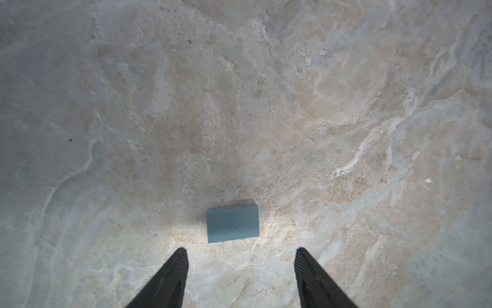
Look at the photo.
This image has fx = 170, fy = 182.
To fit around the blue eraser, the fingers should spread 2.6 centimeters.
The span of the blue eraser along its longest direction is 4.3 centimeters.
